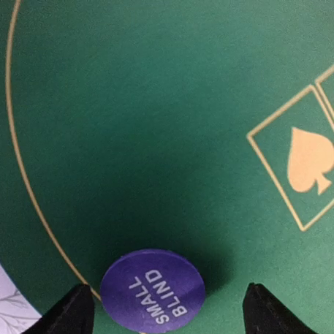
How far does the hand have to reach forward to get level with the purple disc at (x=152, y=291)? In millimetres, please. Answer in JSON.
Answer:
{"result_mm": 5}
